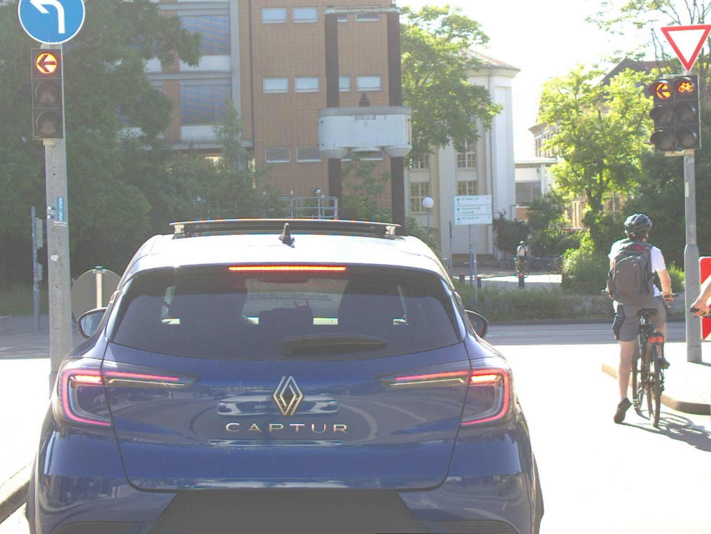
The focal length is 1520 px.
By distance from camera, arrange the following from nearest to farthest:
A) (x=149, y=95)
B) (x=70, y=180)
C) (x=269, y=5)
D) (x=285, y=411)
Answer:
1. (x=285, y=411)
2. (x=70, y=180)
3. (x=149, y=95)
4. (x=269, y=5)

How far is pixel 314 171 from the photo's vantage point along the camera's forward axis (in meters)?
79.5

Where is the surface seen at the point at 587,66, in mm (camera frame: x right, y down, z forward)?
(12090, -10362, 79602)

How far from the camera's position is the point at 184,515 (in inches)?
194

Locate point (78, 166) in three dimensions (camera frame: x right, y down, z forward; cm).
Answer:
(-954, -343, 5236)

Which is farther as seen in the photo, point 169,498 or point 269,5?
point 269,5

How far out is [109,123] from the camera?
176ft

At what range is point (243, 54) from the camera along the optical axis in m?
79.6

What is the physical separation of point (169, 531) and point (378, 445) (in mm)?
731

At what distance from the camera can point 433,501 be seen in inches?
192

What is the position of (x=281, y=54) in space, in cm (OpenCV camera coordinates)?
(-384, -1101, 7936)

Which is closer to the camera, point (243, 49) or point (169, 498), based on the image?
point (169, 498)

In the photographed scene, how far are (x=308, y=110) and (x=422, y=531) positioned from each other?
75.2 m

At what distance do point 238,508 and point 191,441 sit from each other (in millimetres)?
259

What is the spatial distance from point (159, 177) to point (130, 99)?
6994mm

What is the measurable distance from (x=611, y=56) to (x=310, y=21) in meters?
16.7

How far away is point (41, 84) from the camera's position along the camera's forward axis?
198 feet

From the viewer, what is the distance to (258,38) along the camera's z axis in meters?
79.3

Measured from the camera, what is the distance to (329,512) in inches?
188

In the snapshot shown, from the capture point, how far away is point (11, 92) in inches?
2014

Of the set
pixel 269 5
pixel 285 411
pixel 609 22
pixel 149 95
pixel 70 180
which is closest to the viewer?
pixel 285 411

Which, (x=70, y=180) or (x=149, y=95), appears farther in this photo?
(x=149, y=95)

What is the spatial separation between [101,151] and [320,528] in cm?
4864
